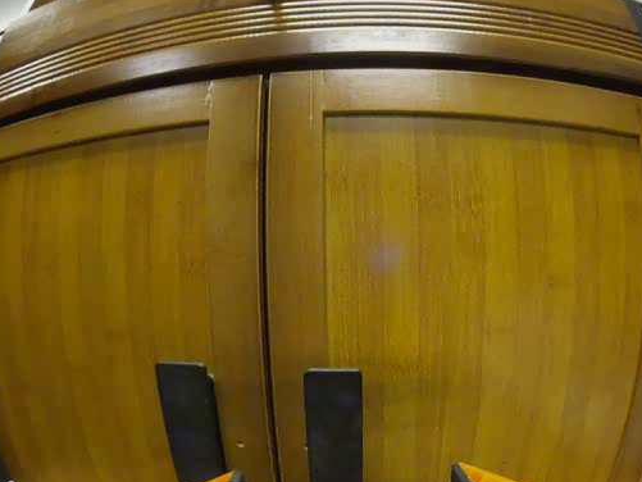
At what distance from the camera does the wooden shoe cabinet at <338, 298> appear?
9.1 in
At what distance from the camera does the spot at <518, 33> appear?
8.9 in
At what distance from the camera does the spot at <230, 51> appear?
9.4 in
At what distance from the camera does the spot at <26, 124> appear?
9.7 in
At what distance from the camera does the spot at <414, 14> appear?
9.1 in
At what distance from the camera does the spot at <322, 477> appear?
8.4 in
